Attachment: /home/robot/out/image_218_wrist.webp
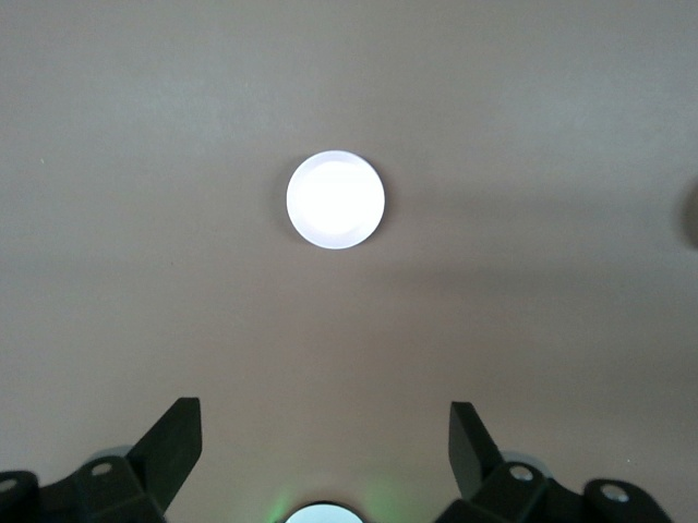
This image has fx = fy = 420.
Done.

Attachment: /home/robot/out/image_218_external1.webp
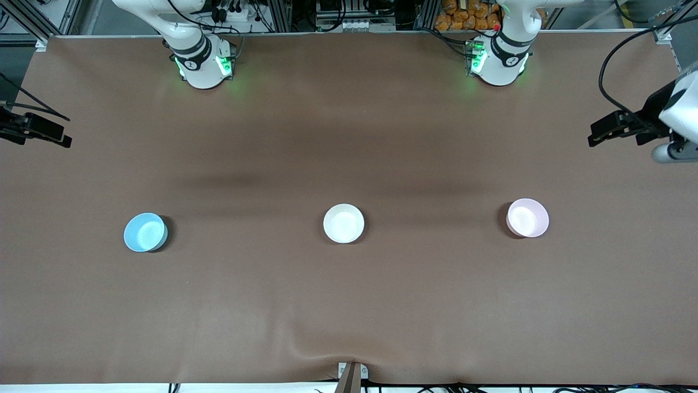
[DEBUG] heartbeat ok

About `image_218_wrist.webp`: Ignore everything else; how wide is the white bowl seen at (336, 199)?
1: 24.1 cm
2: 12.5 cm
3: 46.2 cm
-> 2
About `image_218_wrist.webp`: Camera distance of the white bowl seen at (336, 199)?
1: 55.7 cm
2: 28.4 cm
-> 1
